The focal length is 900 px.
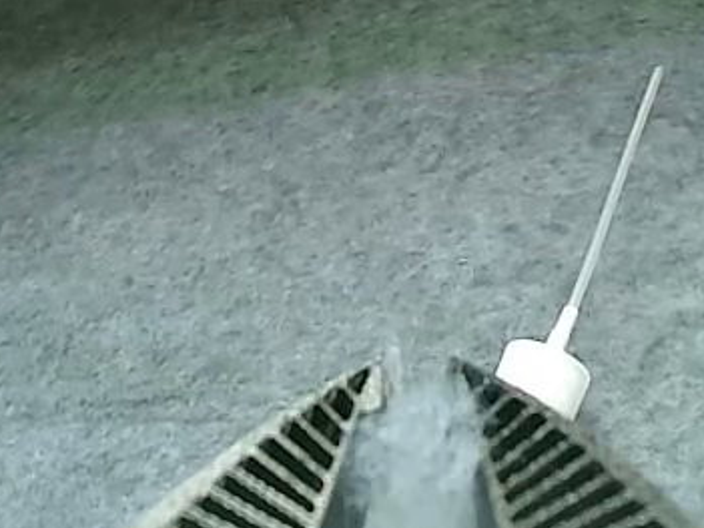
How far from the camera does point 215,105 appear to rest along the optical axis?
1.190 feet

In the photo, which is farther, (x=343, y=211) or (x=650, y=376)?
(x=343, y=211)

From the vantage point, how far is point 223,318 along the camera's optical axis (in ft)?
0.955

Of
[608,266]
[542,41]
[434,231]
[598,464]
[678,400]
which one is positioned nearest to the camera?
[598,464]

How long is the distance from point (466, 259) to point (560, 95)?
0.246ft

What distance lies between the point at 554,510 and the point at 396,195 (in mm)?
207

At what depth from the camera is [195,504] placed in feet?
0.336

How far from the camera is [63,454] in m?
0.277

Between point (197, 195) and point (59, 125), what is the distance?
91mm

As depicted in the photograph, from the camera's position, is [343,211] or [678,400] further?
[343,211]

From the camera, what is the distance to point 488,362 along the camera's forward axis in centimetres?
25.0

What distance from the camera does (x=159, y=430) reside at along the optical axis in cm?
27.1

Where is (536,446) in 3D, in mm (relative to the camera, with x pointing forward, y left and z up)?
(112, -23, -23)

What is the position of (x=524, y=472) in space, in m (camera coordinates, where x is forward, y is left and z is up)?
(0.108, -0.021, -0.025)

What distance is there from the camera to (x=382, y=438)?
0.120m

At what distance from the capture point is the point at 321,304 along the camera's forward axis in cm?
28.2

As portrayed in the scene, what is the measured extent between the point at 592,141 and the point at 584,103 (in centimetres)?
1.9

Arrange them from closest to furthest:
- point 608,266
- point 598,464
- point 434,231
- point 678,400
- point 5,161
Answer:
point 598,464
point 678,400
point 608,266
point 434,231
point 5,161

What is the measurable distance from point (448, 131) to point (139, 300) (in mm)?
119

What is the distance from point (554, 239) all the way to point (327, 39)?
0.148m

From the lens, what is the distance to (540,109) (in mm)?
305

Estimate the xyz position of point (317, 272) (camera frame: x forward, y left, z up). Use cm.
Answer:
(29.1, 1.1, -0.3)
